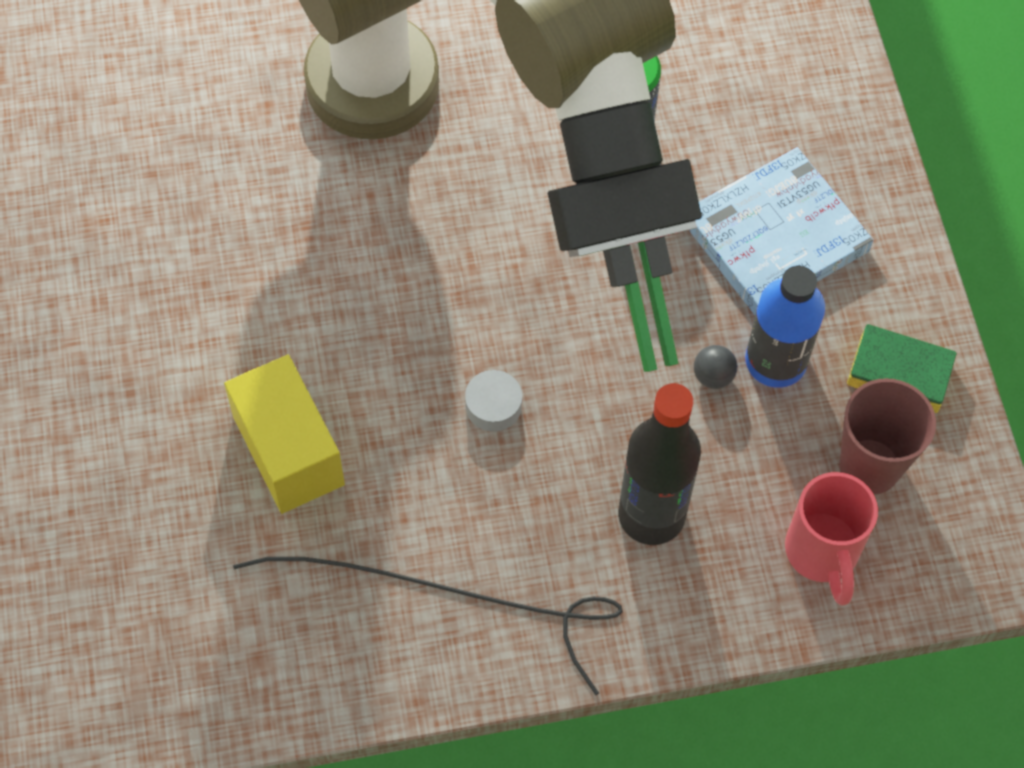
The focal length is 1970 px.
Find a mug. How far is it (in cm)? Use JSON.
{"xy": [834, 519], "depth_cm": 172.9}
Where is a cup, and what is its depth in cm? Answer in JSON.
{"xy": [885, 432], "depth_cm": 174.6}
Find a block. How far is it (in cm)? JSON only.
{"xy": [285, 433], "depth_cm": 168.4}
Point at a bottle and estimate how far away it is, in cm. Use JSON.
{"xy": [660, 469], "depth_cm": 158.6}
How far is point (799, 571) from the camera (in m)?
1.708
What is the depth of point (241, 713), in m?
1.651
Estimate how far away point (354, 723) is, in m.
1.648
